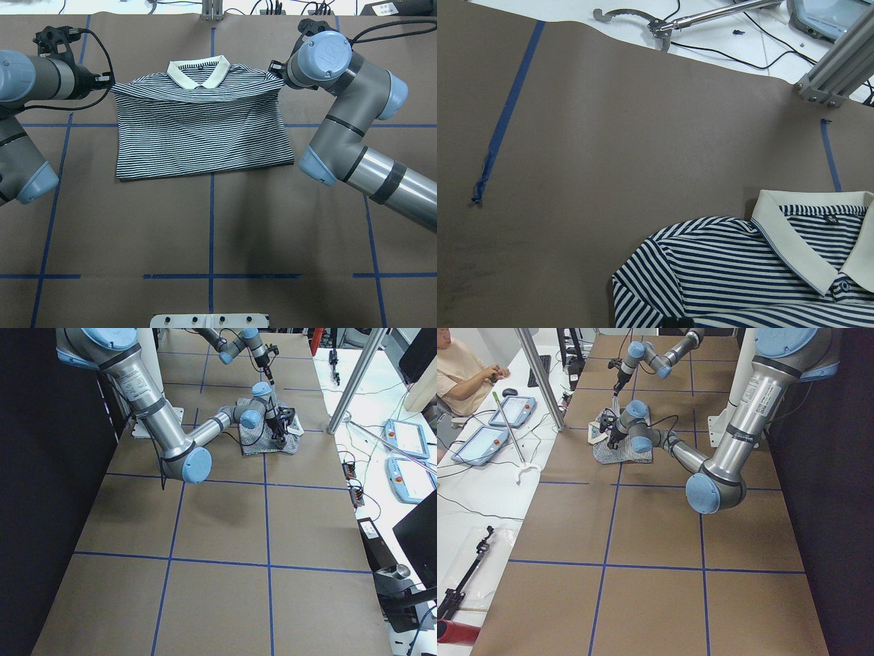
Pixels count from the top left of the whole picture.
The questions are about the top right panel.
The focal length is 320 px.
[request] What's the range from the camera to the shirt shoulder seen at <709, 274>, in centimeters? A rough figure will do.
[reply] Somewhere near 30 cm.
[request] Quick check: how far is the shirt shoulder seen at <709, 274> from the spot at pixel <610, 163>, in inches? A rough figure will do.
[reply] approx 6 in
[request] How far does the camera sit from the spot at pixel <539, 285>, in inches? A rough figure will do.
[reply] 10 in or so.
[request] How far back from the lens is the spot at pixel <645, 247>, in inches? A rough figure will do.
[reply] Maybe 12 in.
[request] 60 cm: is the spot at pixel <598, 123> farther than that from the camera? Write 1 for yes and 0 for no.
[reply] 0
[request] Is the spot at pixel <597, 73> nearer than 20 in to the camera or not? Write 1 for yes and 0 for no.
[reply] 1
